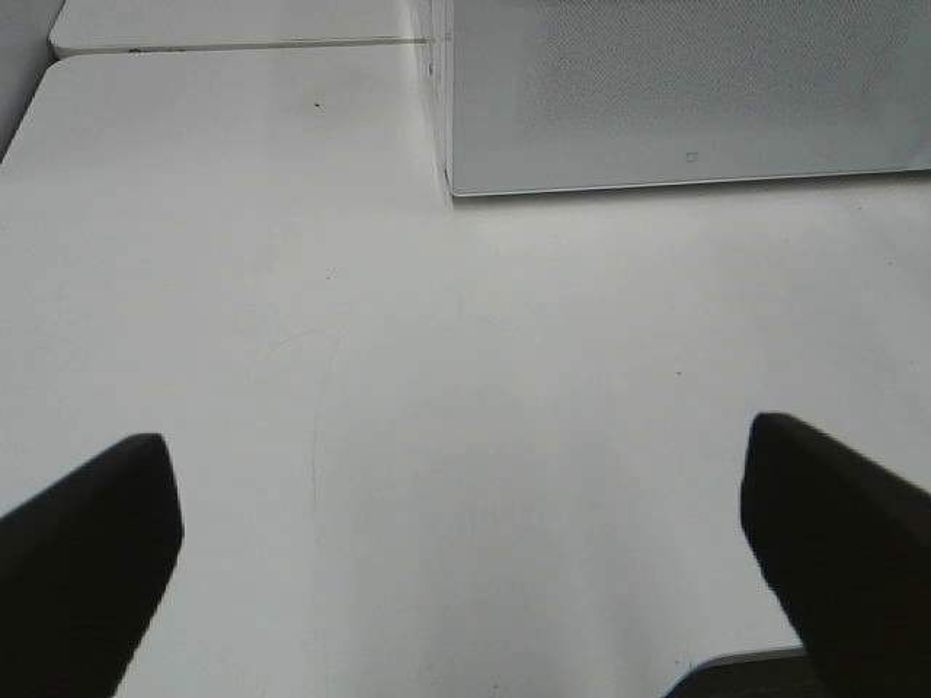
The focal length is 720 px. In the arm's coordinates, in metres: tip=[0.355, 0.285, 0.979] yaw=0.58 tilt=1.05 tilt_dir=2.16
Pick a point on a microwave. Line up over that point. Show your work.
Microwave: at (557, 95)
Going straight down, the gripper lands: below the picture
Offset right in the picture ≈ 0.068 m
Offset up in the picture ≈ 0.377 m
Picture right, in the arm's axes = (cos(yaw), sin(yaw)) = (cos(0.58), sin(0.58)) = (0.836, 0.548)
Picture up, in the arm's axes = (-sin(yaw), cos(yaw)) = (-0.548, 0.836)
Move = offset right · picture right + offset up · picture up = 0.068 · (0.836, 0.548) + 0.377 · (-0.548, 0.836) = (-0.150, 0.352) m
Goal = tip + move = (0.355, 0.285) + (-0.150, 0.352) = (0.205, 0.637) m
Length of the move = √((-0.150)² + 0.352²) = 0.383 m
Lined up before moving (within 0.02 m)? 0.383 ≥ 0.02, so no
